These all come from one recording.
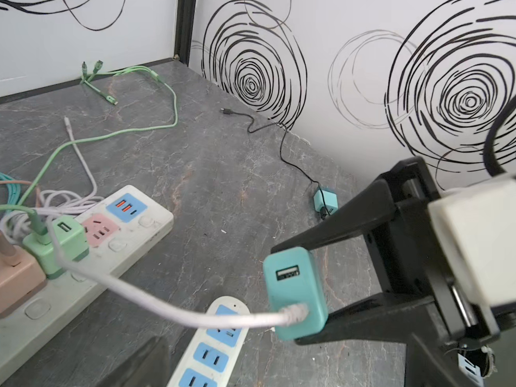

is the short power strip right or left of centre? Left.
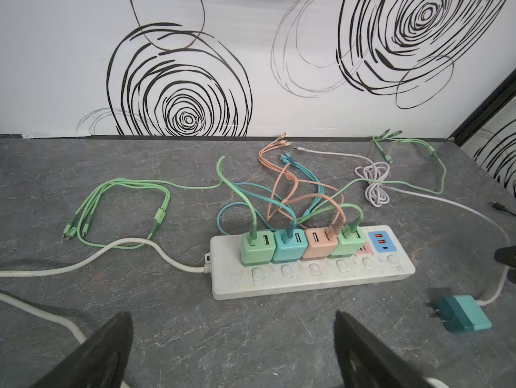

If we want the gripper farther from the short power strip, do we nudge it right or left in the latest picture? Left.
